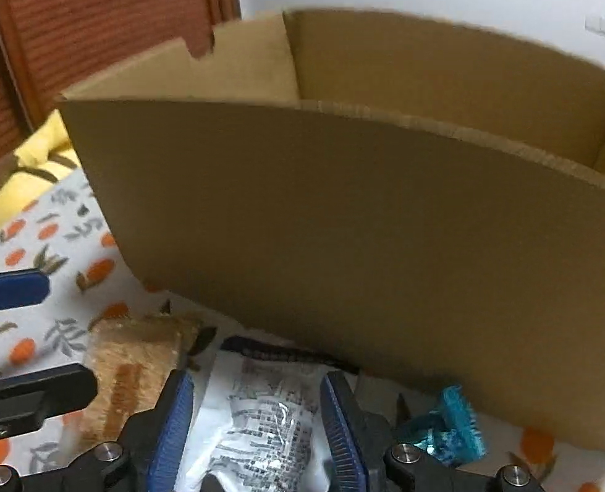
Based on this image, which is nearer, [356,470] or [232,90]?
[356,470]

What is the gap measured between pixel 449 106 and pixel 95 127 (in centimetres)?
26.4

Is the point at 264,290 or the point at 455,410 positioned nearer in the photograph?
the point at 455,410

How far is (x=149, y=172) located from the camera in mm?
142

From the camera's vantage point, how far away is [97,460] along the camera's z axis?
0.063 meters

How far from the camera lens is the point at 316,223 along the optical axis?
0.396 feet

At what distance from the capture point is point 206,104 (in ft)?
0.347

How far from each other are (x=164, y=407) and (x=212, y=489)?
68 mm

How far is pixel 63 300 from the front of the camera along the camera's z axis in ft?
0.681

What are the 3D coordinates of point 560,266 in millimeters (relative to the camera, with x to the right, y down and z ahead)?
(71, 4, 87)

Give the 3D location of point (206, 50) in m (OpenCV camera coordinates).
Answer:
(-0.059, -0.130, 0.221)

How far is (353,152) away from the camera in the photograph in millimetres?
97

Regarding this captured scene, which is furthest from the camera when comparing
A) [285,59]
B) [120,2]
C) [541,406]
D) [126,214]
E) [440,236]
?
[120,2]

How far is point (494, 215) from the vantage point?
8.9 centimetres

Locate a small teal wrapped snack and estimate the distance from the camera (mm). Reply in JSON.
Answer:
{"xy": [444, 425], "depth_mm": 130}

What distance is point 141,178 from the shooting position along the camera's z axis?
147 mm

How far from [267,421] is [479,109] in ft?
0.912

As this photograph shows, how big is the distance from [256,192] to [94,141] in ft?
0.274
